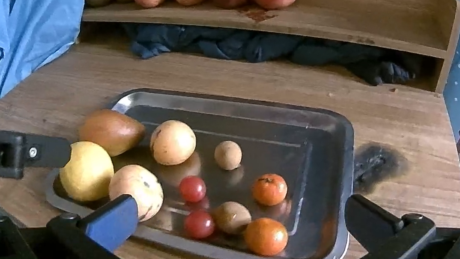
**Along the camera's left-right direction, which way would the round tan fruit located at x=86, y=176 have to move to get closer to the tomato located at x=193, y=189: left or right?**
Right

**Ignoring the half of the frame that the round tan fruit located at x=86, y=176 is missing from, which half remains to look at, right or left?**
Left

